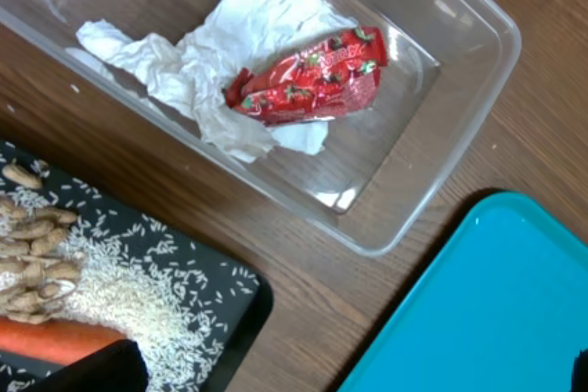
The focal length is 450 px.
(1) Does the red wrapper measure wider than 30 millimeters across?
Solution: yes
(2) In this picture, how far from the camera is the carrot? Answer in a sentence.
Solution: Its depth is about 320 millimeters.
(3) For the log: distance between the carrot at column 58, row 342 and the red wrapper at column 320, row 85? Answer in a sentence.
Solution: The distance is about 262 millimeters.
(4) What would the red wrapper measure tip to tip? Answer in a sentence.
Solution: It's 112 millimeters long.
